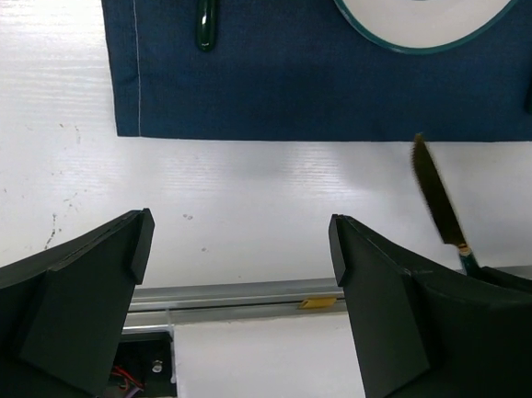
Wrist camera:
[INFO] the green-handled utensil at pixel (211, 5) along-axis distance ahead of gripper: 18.3 cm
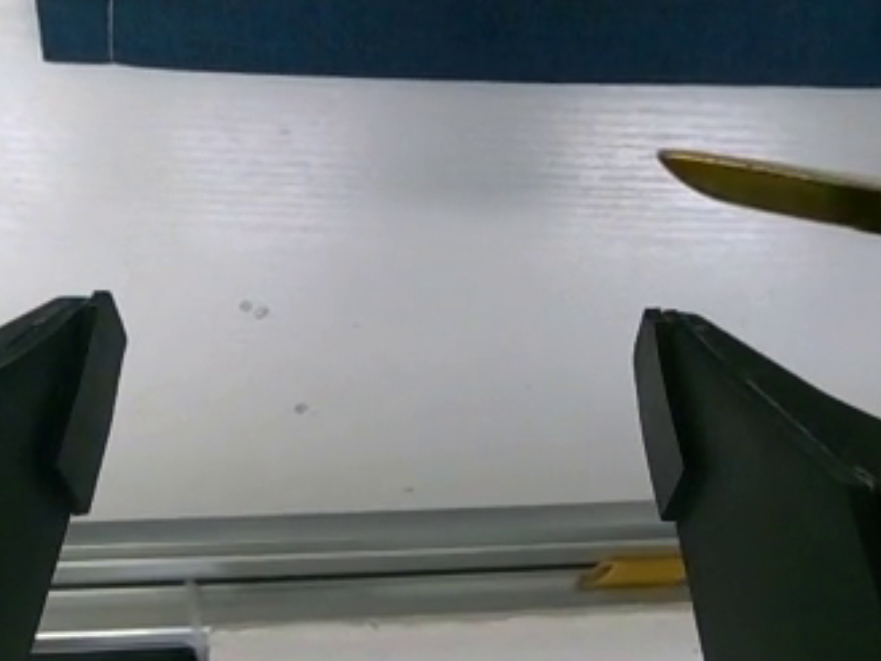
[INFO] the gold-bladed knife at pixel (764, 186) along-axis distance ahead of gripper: 13.2 cm
